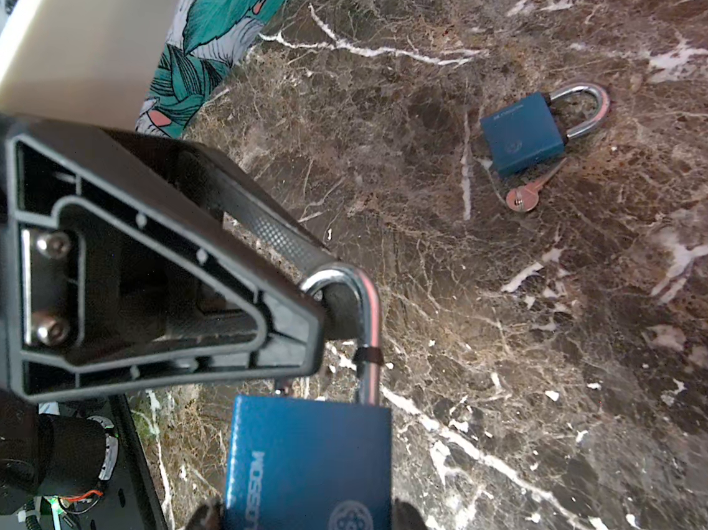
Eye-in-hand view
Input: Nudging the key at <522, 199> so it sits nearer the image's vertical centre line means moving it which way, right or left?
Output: left
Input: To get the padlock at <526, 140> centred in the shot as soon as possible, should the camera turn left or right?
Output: right
